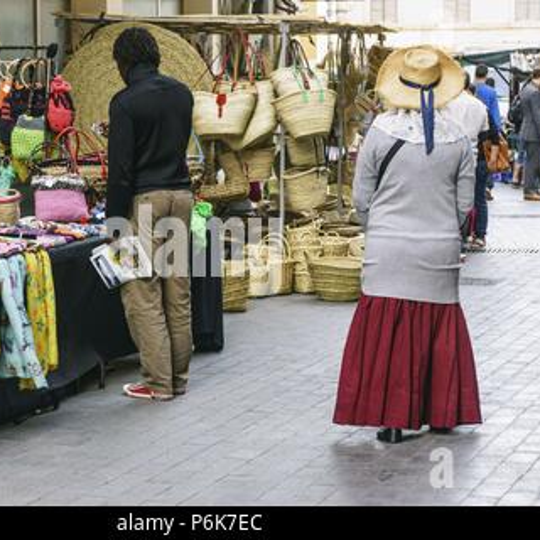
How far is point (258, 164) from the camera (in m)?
13.305
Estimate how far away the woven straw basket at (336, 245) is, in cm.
1365.2
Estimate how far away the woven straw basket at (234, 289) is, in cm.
1232.0
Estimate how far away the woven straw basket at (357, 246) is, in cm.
1378.9
